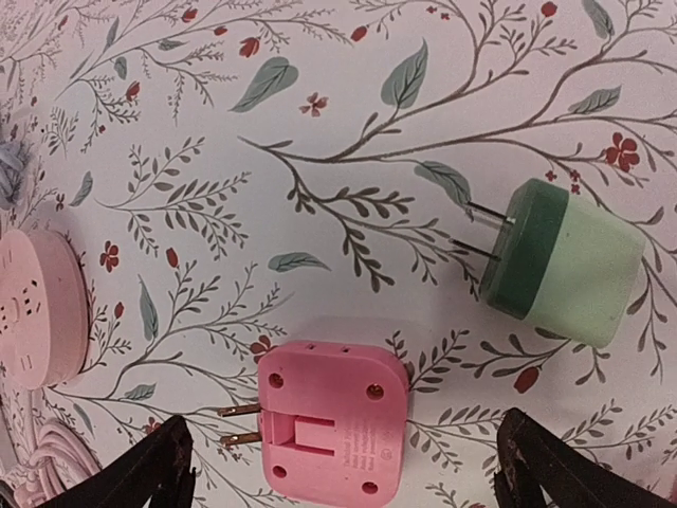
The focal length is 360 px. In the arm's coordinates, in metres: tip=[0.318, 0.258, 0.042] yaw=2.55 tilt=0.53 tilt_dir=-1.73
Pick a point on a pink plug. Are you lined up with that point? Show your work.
Pink plug: pixel (332, 418)
Spot straight below the gripper: (359, 410)
Error right in the image ≈ -0.010 m
Error up in the image ≈ -0.004 m
Image right, in the arm's axes = (cos(yaw), sin(yaw)) = (cos(2.55), sin(2.55)) = (-0.830, 0.558)
Image up, in the arm's axes = (-sin(yaw), cos(yaw)) = (-0.558, -0.830)
Move = error right × image right + error up × image up = -0.010 × (-0.830, 0.558) + (-0.004) × (-0.558, -0.830) = (0.011, -0.002) m
Goal = tip + move = (0.318, 0.258) + (0.011, -0.002) = (0.329, 0.256) m
Length of the move = √(0.011² + (-0.002)²) = 0.011 m
Lined up (within 0.02 m)? 0.011 < 0.02, so yes
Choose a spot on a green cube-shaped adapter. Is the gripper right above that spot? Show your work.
Green cube-shaped adapter: pixel (563, 269)
Spot straight below the gripper: (359, 410)
Error right in the image ≈ 0.062 m
Error up in the image ≈ 0.046 m
Image right, in the arm's axes = (cos(yaw), sin(yaw)) = (cos(2.55), sin(2.55)) = (-0.830, 0.558)
Image up, in the arm's axes = (-sin(yaw), cos(yaw)) = (-0.558, -0.830)
Move = error right × image right + error up × image up = 0.062 × (-0.830, 0.558) + 0.046 × (-0.558, -0.830) = (-0.077, -0.004) m
Goal = tip + move = (0.318, 0.258) + (-0.077, -0.004) = (0.241, 0.254) m
Length of the move = √((-0.077)² + (-0.004)²) = 0.077 m
Lined up (within 0.02 m)? 0.077 ≥ 0.02, so no
